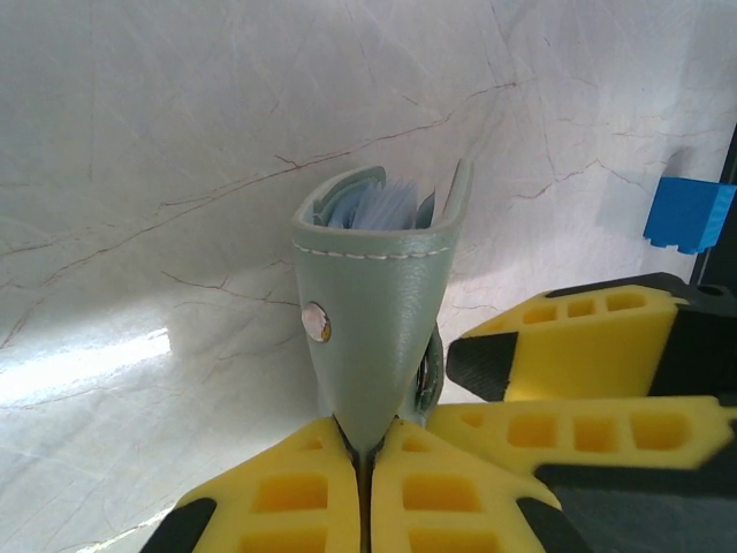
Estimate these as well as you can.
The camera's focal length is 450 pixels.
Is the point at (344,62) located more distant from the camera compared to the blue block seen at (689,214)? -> no
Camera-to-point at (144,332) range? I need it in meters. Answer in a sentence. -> The camera is 0.115 metres from the point at (144,332).
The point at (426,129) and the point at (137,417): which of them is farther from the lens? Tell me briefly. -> The point at (426,129), by depth.
